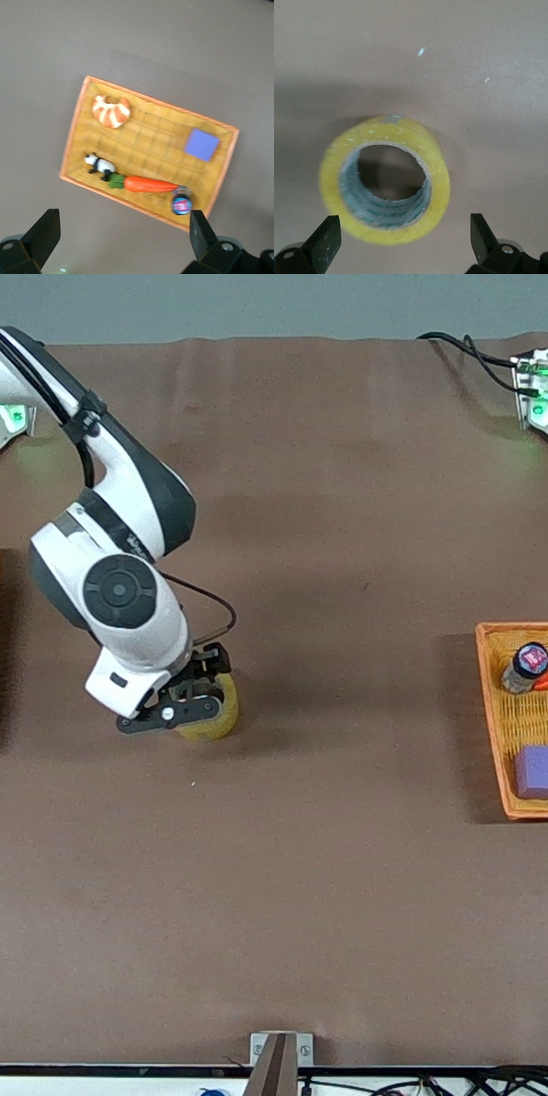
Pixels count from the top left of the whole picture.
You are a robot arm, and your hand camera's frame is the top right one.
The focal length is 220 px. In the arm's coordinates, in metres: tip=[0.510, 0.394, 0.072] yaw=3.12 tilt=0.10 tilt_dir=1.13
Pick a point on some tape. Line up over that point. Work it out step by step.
Tape: at (386, 187)
Where the gripper would land: (411, 182)
Offset right in the image ≈ -0.026 m
Offset up in the image ≈ -0.005 m
Image right, in the arm's axes = (cos(yaw), sin(yaw)) = (cos(3.12), sin(3.12)) = (-1.000, 0.022)
Image up, in the arm's axes = (-sin(yaw), cos(yaw)) = (-0.022, -1.000)
Move = offset right × image right + offset up × image up = -0.026 × (-1.000, 0.022) + (-0.005) × (-0.022, -1.000) = (0.026, 0.004) m
Target = tip + move = (0.510, 0.394) + (0.026, 0.004) = (0.536, 0.398) m
Length of the move = √(0.026² + 0.004²) = 0.026 m
Already lined up (within 0.02 m)? 0.026 ≥ 0.02, so no
